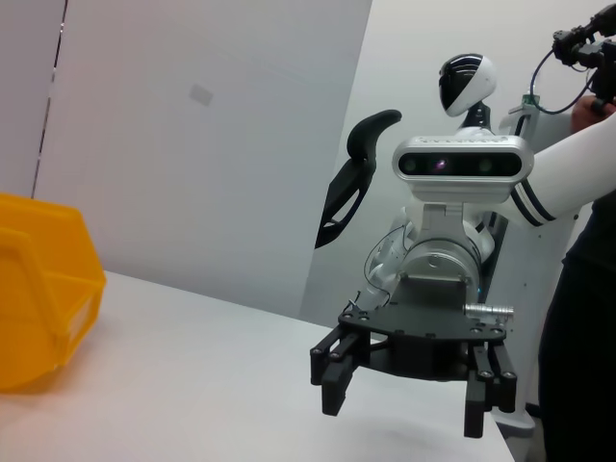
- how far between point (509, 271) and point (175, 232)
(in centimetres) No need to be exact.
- 143 centimetres
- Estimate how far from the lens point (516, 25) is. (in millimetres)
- 2518 millimetres
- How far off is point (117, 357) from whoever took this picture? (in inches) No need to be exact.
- 21 inches
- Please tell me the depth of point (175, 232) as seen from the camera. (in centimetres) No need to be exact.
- 85 centimetres
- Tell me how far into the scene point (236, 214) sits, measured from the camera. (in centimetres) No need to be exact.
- 85 centimetres
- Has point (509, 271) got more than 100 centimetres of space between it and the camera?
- Yes
